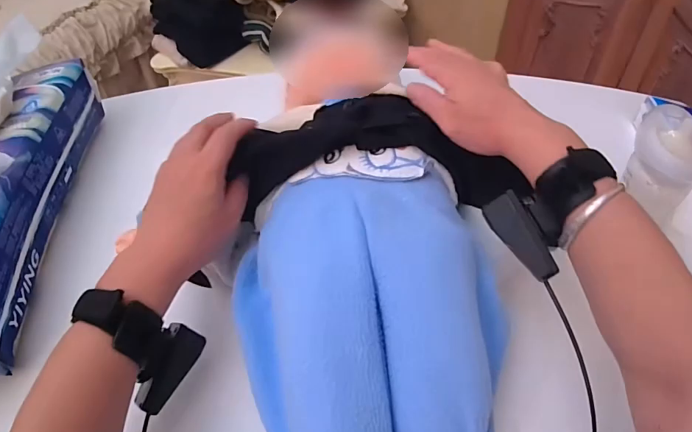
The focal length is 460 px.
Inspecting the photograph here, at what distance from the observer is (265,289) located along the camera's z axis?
32.8 cm

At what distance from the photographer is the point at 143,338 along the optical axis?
270 mm

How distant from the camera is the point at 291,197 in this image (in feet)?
1.131

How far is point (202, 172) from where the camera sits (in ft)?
1.035

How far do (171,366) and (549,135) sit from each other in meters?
0.321

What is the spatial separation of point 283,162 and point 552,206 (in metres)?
0.206

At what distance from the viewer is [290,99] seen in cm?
45.4

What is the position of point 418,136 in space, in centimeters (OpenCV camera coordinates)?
(5.7, -6.6, 36.6)

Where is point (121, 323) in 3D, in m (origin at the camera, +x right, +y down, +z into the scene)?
(-0.141, 0.061, 0.252)

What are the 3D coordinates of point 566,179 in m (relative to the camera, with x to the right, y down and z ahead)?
(0.145, -0.029, 0.278)

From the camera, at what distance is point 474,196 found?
1.274ft

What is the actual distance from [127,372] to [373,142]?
9.55 inches

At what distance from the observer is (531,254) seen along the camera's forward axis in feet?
0.991

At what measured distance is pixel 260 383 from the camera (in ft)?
0.963

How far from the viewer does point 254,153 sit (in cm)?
36.6

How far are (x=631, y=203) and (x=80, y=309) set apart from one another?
0.367 metres
